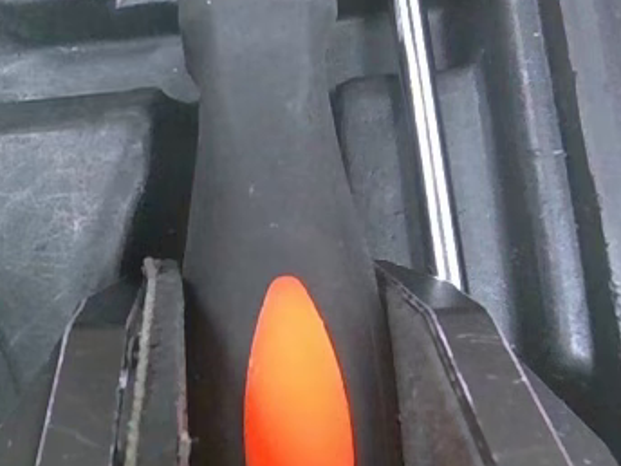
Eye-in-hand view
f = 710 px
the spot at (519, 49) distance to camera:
108 mm
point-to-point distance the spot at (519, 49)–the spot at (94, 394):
78 mm
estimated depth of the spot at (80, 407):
64 mm
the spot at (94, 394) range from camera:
65 mm
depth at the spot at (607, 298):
96 mm
